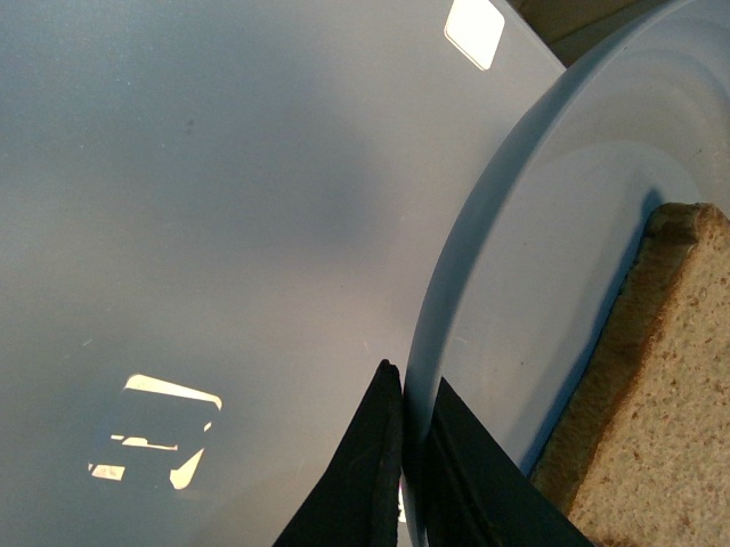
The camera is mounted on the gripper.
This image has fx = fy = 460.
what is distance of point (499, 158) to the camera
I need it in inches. approximately 3.4 in
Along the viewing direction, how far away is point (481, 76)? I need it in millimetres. approximately 492 mm
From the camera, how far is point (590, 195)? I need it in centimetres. approximately 12.5 cm
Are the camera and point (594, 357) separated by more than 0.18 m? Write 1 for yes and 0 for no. 0
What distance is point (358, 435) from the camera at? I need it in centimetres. approximately 7.4 cm
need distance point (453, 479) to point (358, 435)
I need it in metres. approximately 0.017 m
